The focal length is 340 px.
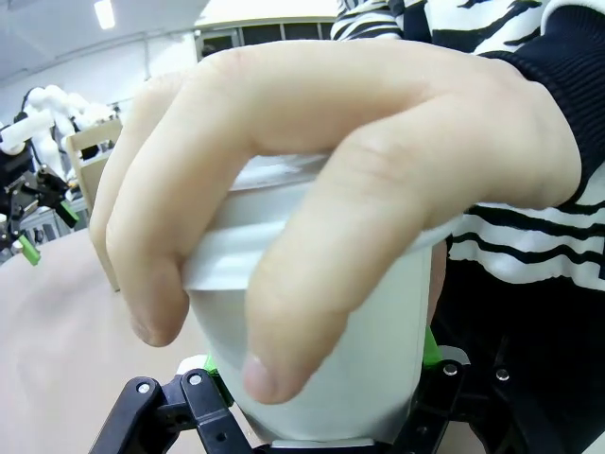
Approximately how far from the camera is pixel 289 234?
65 millimetres

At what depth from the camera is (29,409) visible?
22.9 cm

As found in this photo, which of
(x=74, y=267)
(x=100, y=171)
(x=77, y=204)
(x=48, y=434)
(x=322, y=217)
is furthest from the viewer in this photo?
(x=77, y=204)

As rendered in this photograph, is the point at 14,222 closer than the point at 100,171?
Yes

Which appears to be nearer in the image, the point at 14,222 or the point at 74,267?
the point at 14,222

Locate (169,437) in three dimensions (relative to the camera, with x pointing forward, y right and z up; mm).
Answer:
(91, -43, -65)

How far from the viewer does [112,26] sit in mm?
3977

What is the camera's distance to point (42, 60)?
12.899ft

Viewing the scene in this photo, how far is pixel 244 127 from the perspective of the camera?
6.7cm

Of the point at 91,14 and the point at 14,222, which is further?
the point at 91,14

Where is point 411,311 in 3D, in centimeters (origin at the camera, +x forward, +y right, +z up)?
(7.9, 2.6, -1.8)

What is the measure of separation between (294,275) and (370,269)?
1.4 cm

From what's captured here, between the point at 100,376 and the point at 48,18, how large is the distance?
16.988ft

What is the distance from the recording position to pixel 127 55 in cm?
471.1

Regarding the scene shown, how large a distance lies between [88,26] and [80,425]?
5.618 m

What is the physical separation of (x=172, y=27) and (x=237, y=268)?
629.5cm

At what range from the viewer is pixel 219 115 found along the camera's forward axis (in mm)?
66

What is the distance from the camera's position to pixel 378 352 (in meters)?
0.078

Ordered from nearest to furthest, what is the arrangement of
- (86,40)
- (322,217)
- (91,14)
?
(322,217) → (91,14) → (86,40)

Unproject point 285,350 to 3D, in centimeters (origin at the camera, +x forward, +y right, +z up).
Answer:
(6.0, -0.3, -2.1)

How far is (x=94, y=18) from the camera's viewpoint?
3.557 meters
